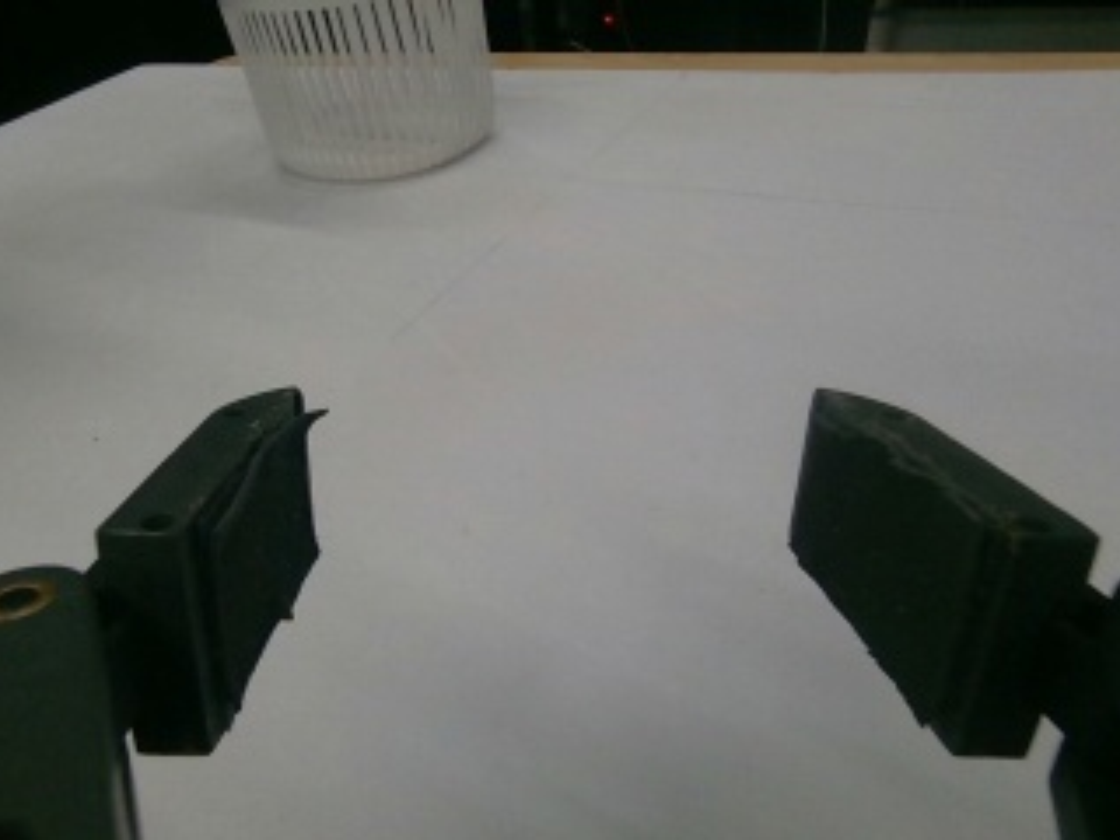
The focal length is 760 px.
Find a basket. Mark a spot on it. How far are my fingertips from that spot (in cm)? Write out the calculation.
Where the fingertips would meet: at (552, 464), depth ~ 11.2 cm
Basket: at (358, 89), depth ~ 33.7 cm
Forward = object depth - fingertip depth = 33.7 - 11.2 = 22.5 cm
Right of the fingertips ~ -6.8 cm
Down from the fingertips ~ -15.4 cm
Straight-line distance = sqrt(forward**2 + right**2 + down**2) = sqrt(22.5**2 + (-6.8)**2 + (-15.4)**2) = 28.1 cm
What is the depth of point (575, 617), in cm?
16.7
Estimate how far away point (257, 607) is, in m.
0.08
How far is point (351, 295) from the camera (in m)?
0.29
